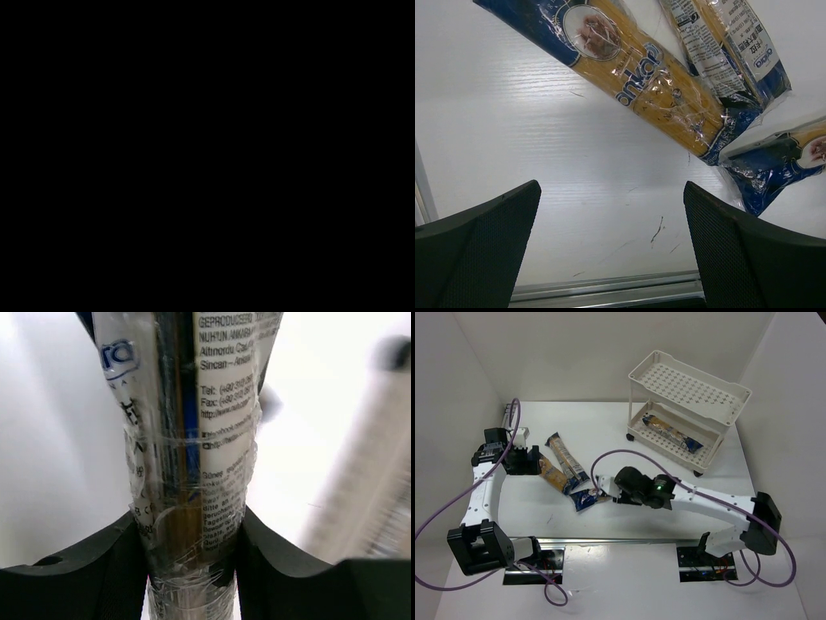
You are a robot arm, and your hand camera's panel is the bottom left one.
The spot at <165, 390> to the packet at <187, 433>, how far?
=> 11 mm
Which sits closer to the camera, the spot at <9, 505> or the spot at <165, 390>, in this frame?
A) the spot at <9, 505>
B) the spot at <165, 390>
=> B)
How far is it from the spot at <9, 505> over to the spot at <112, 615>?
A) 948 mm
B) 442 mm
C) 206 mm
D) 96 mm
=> C)
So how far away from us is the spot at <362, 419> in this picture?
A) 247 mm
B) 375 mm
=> B)
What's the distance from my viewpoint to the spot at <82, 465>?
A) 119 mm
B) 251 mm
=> B)
